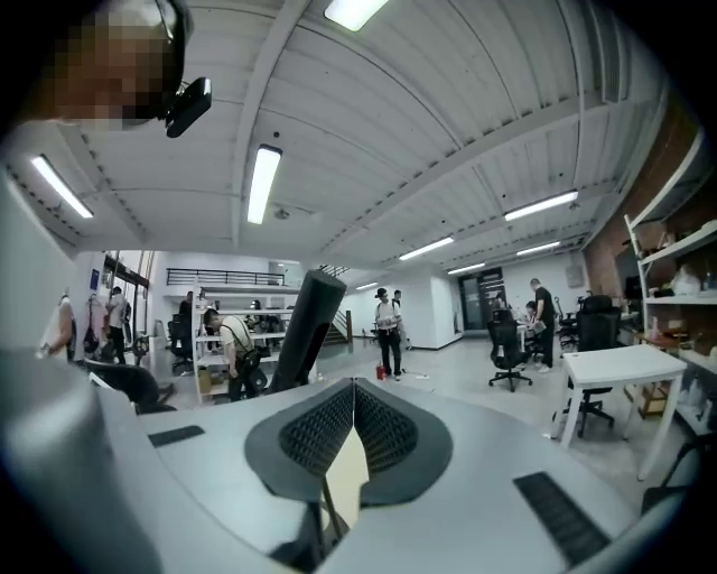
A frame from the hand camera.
Query: I need to know which is nearer the camera, point (x=315, y=166) or point (x=374, y=214).
Result: Point (x=315, y=166)
Query: distance camera point (x=392, y=240)
Give it in centimetres.
Result: 375 cm
Query: Which of the two, point (x=490, y=399) or point (x=390, y=376), is further from the camera?
Result: Point (x=390, y=376)
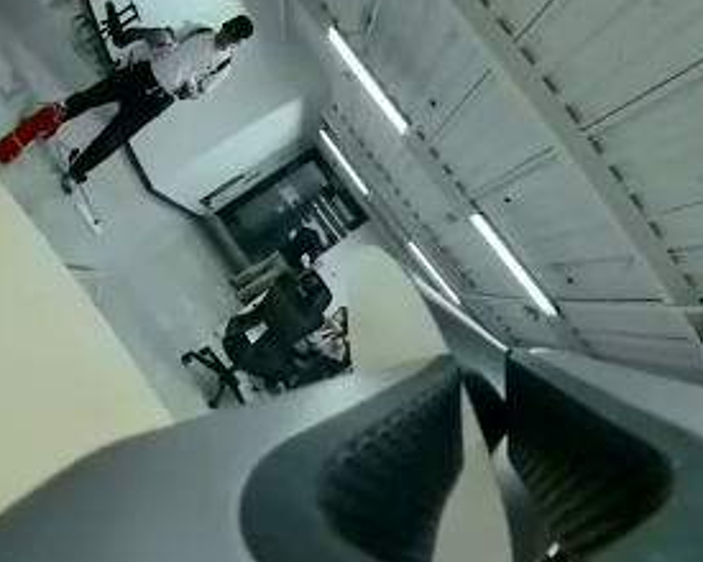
Query: I need to know which is nearer the camera, point (x=476, y=34) or point (x=285, y=185).
Result: Point (x=476, y=34)
Query: distance camera point (x=154, y=384)
Give it in centimetres.
Result: 251 cm
Query: Which of the two, point (x=494, y=108) or point (x=169, y=251), is further from the camera?
Result: Point (x=169, y=251)
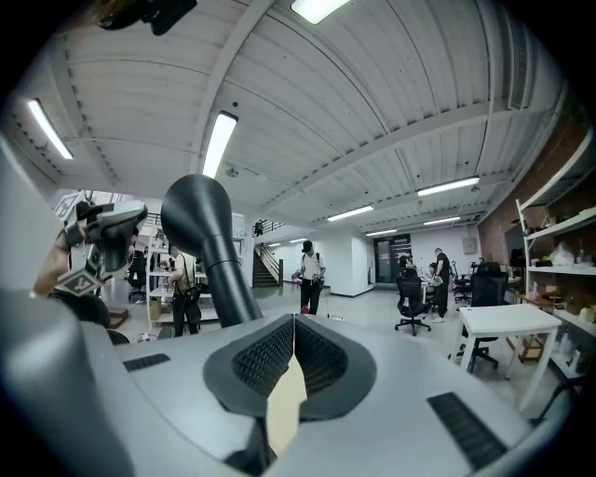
Query: I need to know which is nearer the camera, point (x=350, y=268) or point (x=276, y=169).
Result: Point (x=276, y=169)
Query: distance camera point (x=405, y=251)
Give it in centimetres.
Result: 509 cm
Query: Which of the two, point (x=237, y=134) or point (x=242, y=191), is further from the camera?
Result: Point (x=242, y=191)
